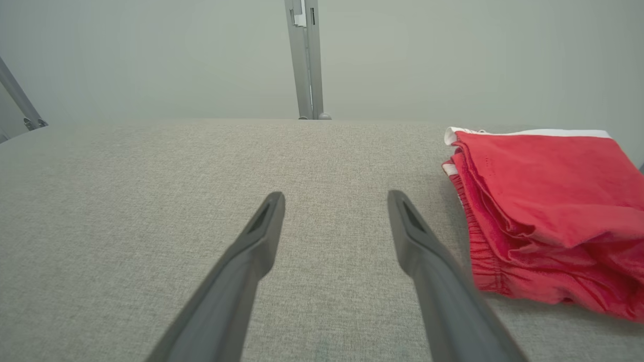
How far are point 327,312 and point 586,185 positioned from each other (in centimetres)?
20.7

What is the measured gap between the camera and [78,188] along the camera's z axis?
295 mm

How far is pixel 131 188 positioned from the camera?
0.927ft

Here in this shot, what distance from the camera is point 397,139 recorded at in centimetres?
34.1

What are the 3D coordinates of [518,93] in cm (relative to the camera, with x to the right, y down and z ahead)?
(45.4, -20.1, 57.9)

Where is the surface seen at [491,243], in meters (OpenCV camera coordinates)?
(0.101, 0.037, 0.153)

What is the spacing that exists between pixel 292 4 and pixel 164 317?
0.619 m

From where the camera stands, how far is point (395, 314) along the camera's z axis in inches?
6.72

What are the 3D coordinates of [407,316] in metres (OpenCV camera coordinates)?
(0.056, 0.089, 0.170)

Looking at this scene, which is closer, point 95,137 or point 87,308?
point 87,308

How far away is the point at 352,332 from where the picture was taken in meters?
0.165

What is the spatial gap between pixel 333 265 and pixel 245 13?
0.615 meters

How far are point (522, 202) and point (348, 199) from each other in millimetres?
136

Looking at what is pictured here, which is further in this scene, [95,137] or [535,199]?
[95,137]

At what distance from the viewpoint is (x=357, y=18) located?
557 mm

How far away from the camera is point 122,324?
17.4 cm

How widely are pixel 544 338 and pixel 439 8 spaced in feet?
1.943

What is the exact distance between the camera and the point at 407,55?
57.8 cm

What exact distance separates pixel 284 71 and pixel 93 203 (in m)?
0.497

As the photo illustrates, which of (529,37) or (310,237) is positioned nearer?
(310,237)

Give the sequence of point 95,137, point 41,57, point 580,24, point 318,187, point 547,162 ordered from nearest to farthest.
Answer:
1. point 547,162
2. point 318,187
3. point 95,137
4. point 580,24
5. point 41,57

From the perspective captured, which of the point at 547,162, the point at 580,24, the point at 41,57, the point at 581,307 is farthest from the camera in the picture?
the point at 41,57

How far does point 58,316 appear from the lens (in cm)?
18.0
